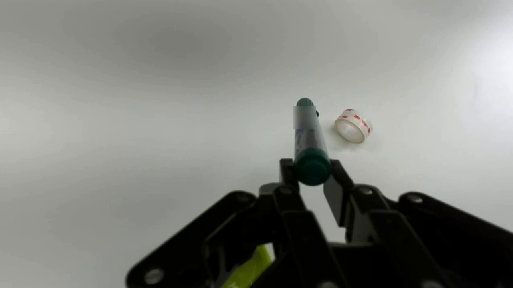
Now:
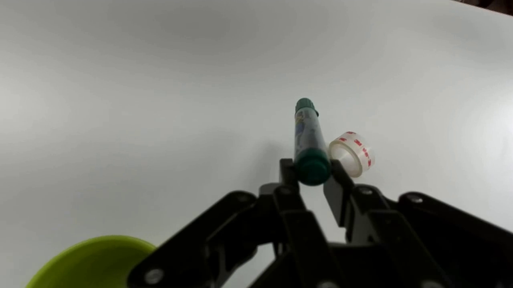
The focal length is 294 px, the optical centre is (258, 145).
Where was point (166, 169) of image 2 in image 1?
[213, 169]
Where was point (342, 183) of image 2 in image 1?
on the gripper
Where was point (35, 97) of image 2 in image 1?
[98, 136]
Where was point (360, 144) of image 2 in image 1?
[358, 117]
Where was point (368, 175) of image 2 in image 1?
[370, 140]
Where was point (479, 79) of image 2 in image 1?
[446, 35]
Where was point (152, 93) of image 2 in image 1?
[185, 111]
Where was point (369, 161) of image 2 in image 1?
[368, 129]
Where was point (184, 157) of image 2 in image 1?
[225, 157]
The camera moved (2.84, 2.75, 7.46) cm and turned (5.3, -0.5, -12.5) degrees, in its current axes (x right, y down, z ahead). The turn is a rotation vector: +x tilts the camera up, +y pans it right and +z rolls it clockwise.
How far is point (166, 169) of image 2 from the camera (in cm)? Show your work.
In image 1: (213, 169)
Lens distortion: small
With the camera's turn undone = (213, 169) rotated by (-5.3, 0.5, 12.5) degrees = (208, 186)
Shift in x = 208 - 166 = 42 px
Pixels from centre = 208 - 258 = -50 px
Depth = (focal length * move right - pixels from centre * move ahead) / shift = (294 * 2.84 - (-50) * 7.46) / 42 = (834.96 - (-373)) / 42 = 1207.96 / 42 = 28.8 cm
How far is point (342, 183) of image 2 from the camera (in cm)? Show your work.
In image 1: it moves with the camera, so can't triangulate
Depth by eye: about 14.0 cm
